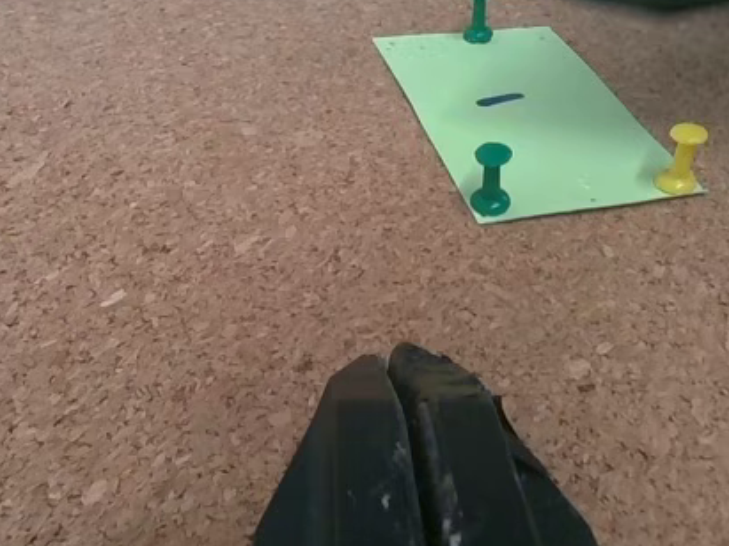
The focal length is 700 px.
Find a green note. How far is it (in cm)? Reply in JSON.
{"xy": [586, 155], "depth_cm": 15.1}
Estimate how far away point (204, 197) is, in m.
0.137
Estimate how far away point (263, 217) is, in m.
0.134
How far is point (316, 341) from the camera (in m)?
0.114
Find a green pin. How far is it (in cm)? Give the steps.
Location: (490, 199)
Endpoints: (489, 215), (492, 143)
Apparent span = √((492 - 489)² + (215 - 143)²) = 72 px
True span ≈ 1.4 cm
Depth = focal length × true span / apparent span = 700 × 1.4 / 72 = 13.6 cm
